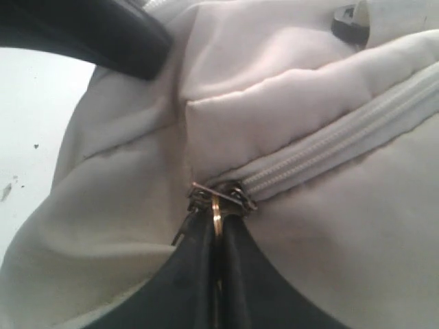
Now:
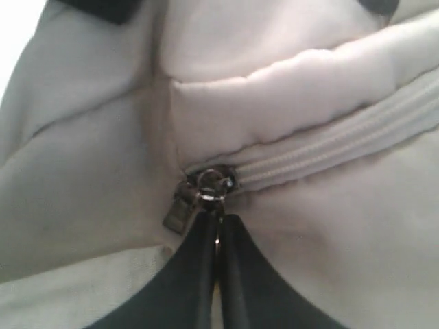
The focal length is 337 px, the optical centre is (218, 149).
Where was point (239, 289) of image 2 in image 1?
on the gripper
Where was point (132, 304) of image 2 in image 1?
on the gripper
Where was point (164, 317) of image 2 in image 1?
on the gripper
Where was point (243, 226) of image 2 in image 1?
on the gripper
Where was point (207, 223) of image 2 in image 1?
on the gripper
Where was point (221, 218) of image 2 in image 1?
on the gripper
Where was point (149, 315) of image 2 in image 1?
on the gripper
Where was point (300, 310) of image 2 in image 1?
on the gripper
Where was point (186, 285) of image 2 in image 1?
on the gripper
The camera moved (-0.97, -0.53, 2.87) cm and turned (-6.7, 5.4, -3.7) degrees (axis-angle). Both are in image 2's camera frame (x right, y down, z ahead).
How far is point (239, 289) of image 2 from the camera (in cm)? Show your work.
Same point in image 1: it moves with the camera, so can't triangulate
Estimated depth ≈ 7.3 cm
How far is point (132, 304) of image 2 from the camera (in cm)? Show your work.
Same point in image 1: it moves with the camera, so can't triangulate
Estimated depth ≈ 6.5 cm
